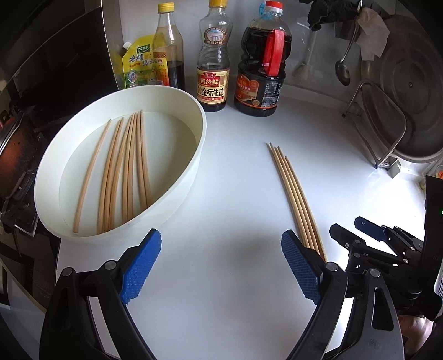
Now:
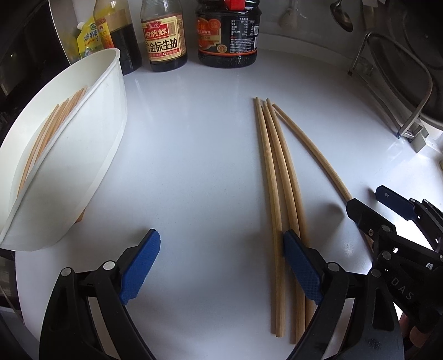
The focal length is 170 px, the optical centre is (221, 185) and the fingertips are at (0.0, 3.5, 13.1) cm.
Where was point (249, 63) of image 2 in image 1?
[270, 113]
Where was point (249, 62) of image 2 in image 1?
[271, 113]
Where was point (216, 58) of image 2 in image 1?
[248, 107]
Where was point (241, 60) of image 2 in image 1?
[265, 111]
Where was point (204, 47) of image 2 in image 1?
[242, 98]
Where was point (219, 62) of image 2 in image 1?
[250, 111]
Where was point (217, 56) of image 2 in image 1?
[249, 107]
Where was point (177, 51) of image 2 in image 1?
[222, 98]
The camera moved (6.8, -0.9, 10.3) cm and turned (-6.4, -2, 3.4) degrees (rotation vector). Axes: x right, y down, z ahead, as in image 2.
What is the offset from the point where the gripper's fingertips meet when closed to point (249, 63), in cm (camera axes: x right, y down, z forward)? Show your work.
In image 1: (270, 113)
Lens distortion: too large to triangulate
Depth ≈ 22.2 cm
Right of the camera ≈ 4.5 cm
Down from the camera ≈ -19.8 cm
Offset = (right, down, depth) − fingertips = (4.5, -19.8, 22.2) − (0.0, 3.5, 13.1) = (4.5, -23.3, 9.1) cm
Is that point where the fingertips would close? no
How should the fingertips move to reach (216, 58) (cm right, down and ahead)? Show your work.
In image 1: (248, 107)
Lens distortion: too large to triangulate
Depth ≈ 20.7 cm
Right of the camera ≈ -0.8 cm
Down from the camera ≈ -19.3 cm
Offset = (right, down, depth) − fingertips = (-0.8, -19.3, 20.7) − (0.0, 3.5, 13.1) = (-0.8, -22.8, 7.6) cm
Is that point where the fingertips would close? no
